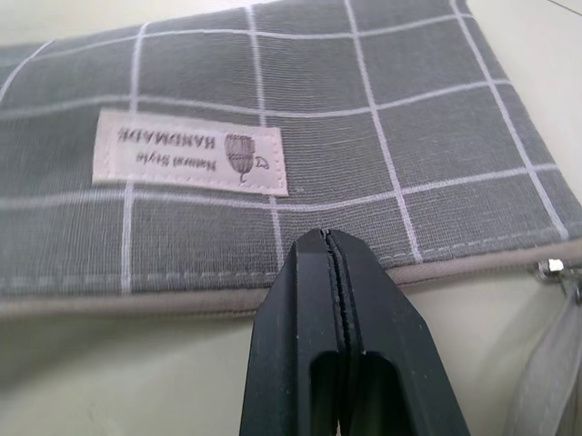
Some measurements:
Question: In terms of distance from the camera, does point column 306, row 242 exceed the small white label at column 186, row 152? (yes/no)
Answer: no

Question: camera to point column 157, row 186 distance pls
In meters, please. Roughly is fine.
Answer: 0.10 meters

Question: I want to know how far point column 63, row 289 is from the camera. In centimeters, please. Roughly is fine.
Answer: 8 centimeters

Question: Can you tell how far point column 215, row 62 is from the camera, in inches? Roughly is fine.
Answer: 5 inches

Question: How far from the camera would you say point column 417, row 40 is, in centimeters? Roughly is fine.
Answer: 13 centimeters

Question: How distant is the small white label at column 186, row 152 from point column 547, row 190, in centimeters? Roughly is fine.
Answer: 10 centimeters

